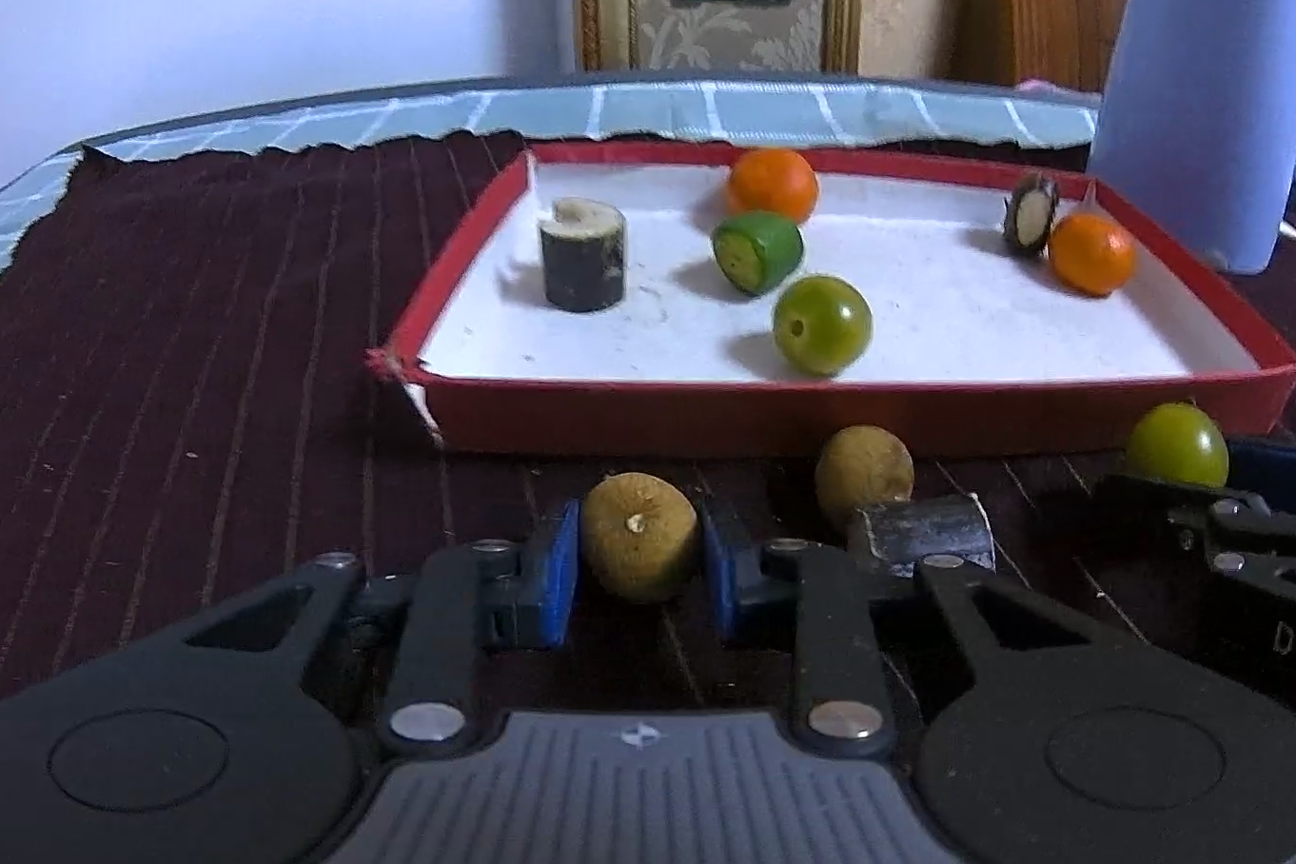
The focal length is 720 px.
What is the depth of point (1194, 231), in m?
0.327
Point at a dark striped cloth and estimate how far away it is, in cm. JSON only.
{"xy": [150, 419], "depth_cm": 22.4}
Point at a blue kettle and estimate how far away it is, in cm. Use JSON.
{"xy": [1203, 135], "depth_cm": 30.4}
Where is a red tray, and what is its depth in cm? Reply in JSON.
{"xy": [986, 358], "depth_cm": 24.7}
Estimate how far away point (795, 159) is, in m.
0.321
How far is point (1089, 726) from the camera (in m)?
0.051
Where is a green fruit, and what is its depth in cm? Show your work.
Pixel: (822, 320)
Endpoints: (786, 289), (855, 358)
Size in pixels = √((855 − 786)² + (358 − 289)²) = 98 px
Physical size ≈ 3.3 cm
Depth = focal length × physical size / size in pixels = 720 × 3.3 / 98 = 24.2 cm
